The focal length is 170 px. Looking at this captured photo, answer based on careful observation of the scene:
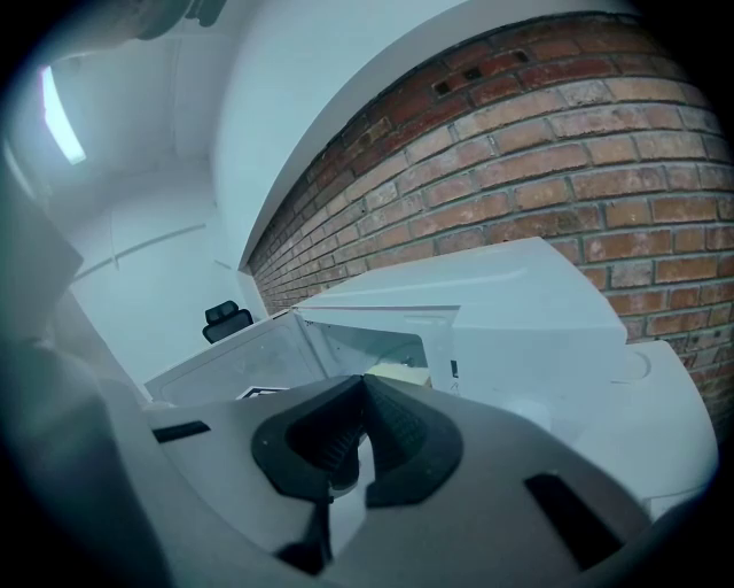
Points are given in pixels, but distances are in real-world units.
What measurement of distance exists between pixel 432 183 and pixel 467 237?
0.149 meters

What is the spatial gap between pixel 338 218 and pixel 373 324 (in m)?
0.514

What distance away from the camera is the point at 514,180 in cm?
24.3

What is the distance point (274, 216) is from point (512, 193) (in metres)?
1.113

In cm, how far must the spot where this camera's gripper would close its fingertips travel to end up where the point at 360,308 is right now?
10.2

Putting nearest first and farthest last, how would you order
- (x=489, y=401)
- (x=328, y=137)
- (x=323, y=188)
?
(x=489, y=401)
(x=328, y=137)
(x=323, y=188)

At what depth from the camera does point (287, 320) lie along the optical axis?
35.3 centimetres

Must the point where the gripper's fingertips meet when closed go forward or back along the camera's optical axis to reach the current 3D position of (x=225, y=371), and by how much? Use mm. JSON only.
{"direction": "forward", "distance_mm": 155}

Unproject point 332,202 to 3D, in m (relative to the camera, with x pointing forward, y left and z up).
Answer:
(0.586, 0.133, 0.328)

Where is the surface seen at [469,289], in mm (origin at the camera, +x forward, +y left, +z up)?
(136, -86, 2)

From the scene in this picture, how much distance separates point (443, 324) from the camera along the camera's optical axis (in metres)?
0.135

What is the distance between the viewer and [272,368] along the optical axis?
0.327m

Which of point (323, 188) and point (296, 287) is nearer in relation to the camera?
point (323, 188)

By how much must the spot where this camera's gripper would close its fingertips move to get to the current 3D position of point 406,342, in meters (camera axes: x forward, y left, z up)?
(0.354, -0.112, -0.086)

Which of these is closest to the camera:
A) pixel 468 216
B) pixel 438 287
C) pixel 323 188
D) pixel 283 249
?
pixel 438 287

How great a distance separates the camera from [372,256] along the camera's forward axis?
56.0 cm

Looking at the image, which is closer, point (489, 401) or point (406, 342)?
point (489, 401)

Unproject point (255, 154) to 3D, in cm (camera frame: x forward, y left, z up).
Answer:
(57.5, 51.0, 62.2)

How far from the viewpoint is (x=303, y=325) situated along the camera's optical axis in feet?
1.213

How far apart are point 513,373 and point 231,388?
426 mm

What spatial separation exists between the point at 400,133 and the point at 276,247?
1005mm

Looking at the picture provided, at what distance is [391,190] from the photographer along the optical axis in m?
0.427

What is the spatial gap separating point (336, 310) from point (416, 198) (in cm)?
34.5

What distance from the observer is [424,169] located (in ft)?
1.149

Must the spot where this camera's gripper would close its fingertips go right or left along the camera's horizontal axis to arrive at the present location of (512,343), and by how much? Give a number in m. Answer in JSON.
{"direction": "right", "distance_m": 0.084}

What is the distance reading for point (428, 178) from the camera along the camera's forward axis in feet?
1.166

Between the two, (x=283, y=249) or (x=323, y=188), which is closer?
(x=323, y=188)
